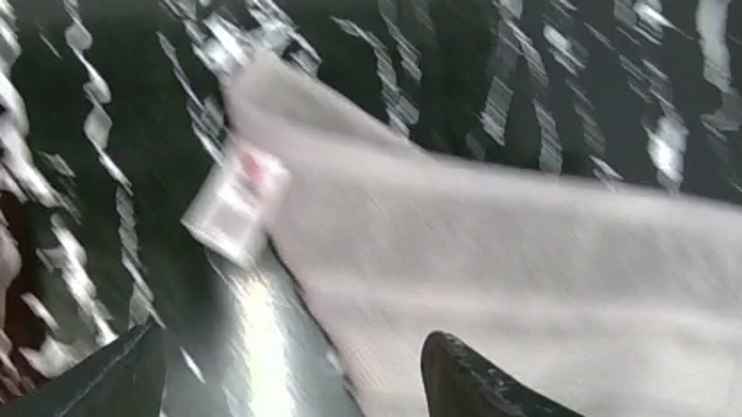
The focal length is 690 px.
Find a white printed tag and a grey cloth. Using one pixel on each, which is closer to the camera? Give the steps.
White printed tag: at (235, 204), depth ≈ 31.2 cm
Grey cloth: at (622, 298), depth ≈ 35.6 cm
Depths: 31.2 < 35.6
Closer: white printed tag
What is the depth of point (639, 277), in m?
0.36
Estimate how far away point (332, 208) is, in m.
0.32
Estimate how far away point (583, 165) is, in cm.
35.0
